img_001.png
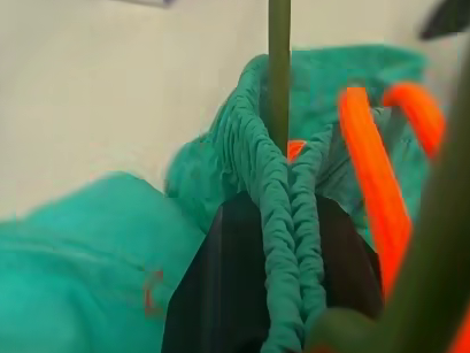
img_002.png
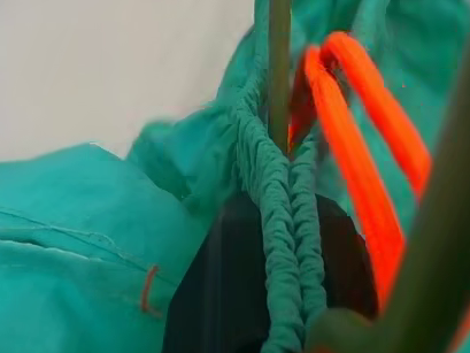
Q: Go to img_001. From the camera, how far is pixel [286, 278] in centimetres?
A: 6.0
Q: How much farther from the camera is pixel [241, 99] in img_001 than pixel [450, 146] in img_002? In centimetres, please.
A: 5.0
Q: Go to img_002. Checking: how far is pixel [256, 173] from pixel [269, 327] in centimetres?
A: 2.8
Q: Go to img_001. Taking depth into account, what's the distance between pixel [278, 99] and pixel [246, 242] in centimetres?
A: 3.6
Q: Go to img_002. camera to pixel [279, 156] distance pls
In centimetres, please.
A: 7.9
